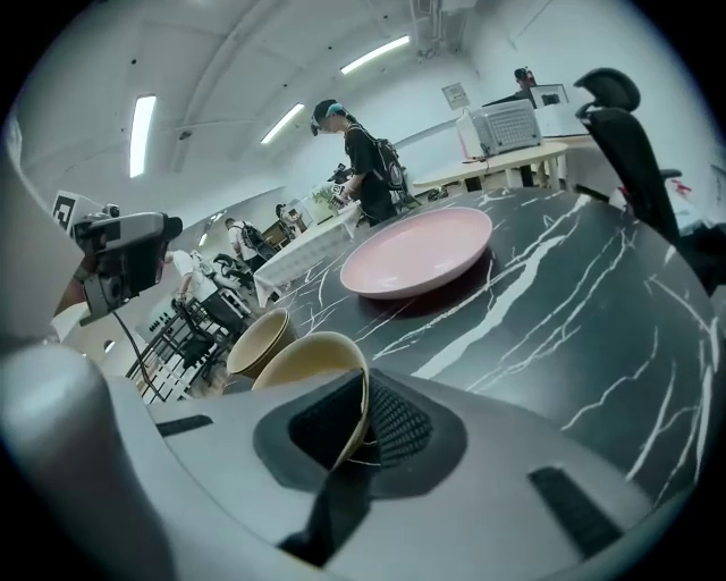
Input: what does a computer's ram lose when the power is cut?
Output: the data stored in it
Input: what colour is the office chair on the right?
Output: black
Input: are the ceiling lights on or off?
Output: the ceiling lights are on.
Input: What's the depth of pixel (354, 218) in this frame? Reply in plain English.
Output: Maybe 40.0 in.
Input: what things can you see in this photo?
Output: there's a pink plate on a dark marbled table, a couple of yellowish bowls, a black chair, some other tables and a few people in the background.
